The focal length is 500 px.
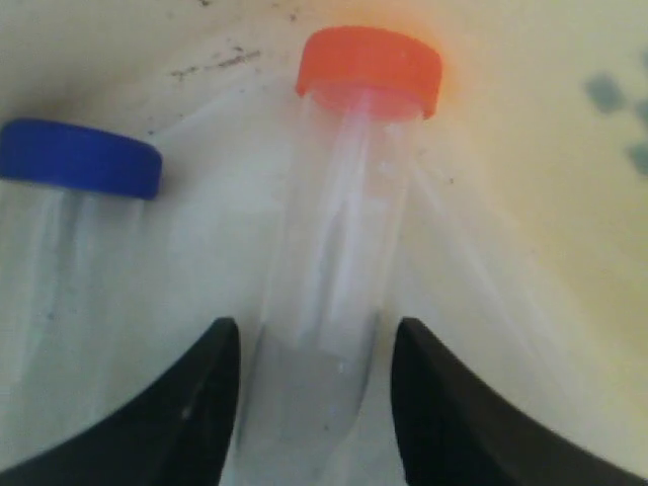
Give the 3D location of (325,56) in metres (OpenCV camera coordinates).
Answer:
(0.001, -0.034, 0.102)

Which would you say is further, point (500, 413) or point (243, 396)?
point (243, 396)

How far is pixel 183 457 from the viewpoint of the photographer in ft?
0.23

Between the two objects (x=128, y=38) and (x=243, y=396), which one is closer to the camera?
(x=128, y=38)

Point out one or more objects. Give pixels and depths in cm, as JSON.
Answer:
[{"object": "blue-capped tube", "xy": [71, 203], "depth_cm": 12.8}, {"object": "orange-capped tube", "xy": [349, 203], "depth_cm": 12.8}]

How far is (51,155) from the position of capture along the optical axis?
103mm

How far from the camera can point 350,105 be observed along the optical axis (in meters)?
0.12

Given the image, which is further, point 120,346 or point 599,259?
point 120,346

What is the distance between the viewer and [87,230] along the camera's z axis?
5.06 inches

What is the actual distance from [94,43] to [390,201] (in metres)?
0.08

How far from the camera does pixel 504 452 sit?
0.07 metres

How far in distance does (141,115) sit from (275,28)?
4.1cm

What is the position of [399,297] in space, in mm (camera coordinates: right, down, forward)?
(21, 20, 134)

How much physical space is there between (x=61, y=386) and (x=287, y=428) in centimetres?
5.8

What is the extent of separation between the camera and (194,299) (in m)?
0.13

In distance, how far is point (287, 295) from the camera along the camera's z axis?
12.8 cm

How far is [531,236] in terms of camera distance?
127mm

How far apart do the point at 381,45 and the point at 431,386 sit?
2.58 inches
